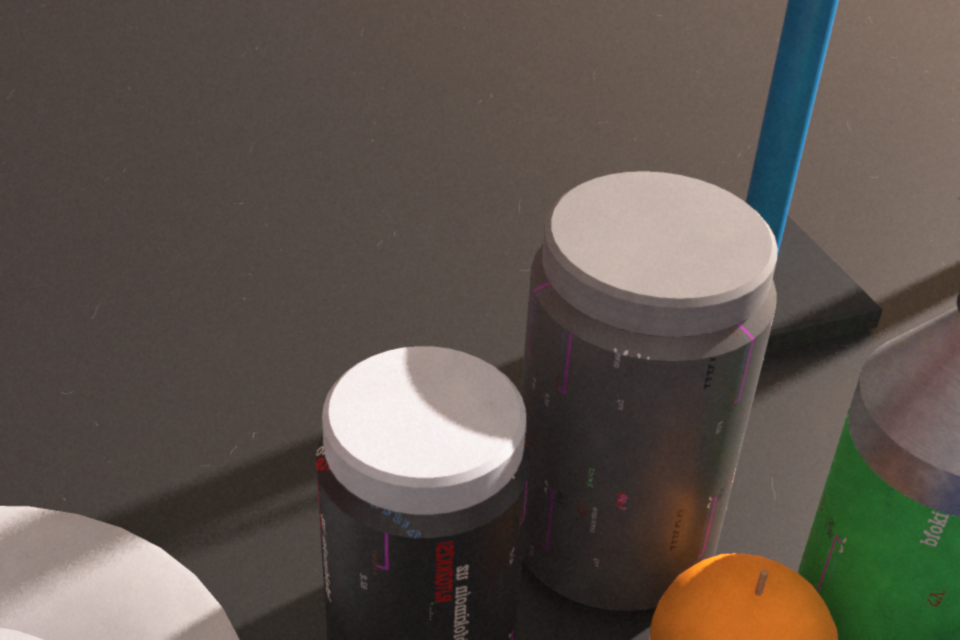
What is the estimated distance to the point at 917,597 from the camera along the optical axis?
1.285 feet

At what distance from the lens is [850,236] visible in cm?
65.1

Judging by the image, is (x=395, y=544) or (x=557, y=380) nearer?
(x=395, y=544)

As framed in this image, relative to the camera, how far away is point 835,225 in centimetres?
65.8

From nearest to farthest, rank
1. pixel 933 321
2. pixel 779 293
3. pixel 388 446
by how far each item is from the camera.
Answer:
pixel 388 446 → pixel 933 321 → pixel 779 293

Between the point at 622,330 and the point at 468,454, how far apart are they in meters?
0.064

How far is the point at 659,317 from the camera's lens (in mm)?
364

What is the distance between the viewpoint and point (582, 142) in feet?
2.347

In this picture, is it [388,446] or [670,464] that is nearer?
[388,446]

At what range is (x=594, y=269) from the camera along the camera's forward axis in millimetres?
371

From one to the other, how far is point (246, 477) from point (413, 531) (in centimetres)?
16.8

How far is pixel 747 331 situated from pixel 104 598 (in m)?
0.244

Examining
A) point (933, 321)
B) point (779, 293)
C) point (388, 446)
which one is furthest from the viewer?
point (779, 293)

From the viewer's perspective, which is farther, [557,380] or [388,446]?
[557,380]

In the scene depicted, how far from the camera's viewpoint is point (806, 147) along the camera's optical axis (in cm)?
72.1

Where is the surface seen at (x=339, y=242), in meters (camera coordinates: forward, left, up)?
(0.628, 0.072, 0.040)

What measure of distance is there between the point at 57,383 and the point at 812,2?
1.189 feet

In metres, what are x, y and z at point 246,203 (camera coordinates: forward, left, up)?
(0.652, 0.125, 0.062)

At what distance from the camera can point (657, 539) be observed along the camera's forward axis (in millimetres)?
423

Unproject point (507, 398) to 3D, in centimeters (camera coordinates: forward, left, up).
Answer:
(36.6, -0.8, -2.4)

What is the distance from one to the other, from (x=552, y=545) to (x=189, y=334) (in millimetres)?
218

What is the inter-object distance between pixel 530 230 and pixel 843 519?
283mm

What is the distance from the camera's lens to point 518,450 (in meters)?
0.356
